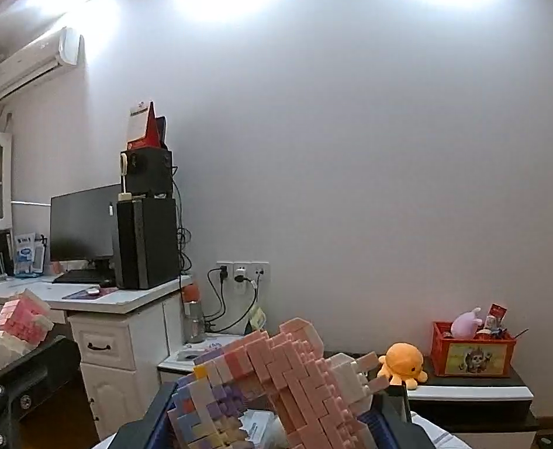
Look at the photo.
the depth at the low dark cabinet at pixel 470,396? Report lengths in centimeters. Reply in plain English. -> The z-distance from the camera to the low dark cabinet at pixel 470,396 is 101.7 centimeters.
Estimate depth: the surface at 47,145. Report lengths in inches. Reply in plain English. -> Looking through the camera, the surface at 47,145 is about 75.6 inches away.
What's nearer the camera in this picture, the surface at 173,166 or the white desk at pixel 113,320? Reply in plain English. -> Of the surface at 173,166 and the white desk at pixel 113,320, the shallower in depth is the white desk at pixel 113,320.
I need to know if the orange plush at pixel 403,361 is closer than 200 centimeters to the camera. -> yes
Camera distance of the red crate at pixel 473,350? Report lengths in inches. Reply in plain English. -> Relative to the camera, the red crate at pixel 473,350 sits at a depth of 45.8 inches.
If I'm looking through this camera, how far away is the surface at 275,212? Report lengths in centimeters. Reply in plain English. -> The surface at 275,212 is at a depth of 156.5 centimeters.
